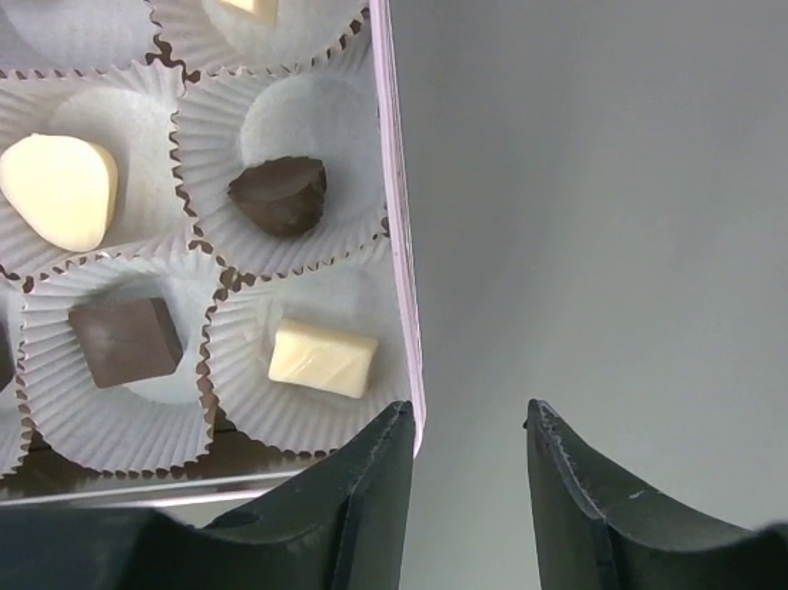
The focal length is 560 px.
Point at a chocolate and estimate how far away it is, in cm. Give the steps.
Pixel: (281, 192)
Endpoints: (230, 197), (323, 197)
Size in pixels = 323 - 230 = 93 px
Actual size ~ 2.9 cm
Depth = focal length * actual size / size in pixels = 560 * 2.9 / 93 = 17.5 cm
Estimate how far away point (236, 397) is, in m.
0.190
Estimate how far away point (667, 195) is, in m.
0.209
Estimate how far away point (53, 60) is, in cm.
17.9
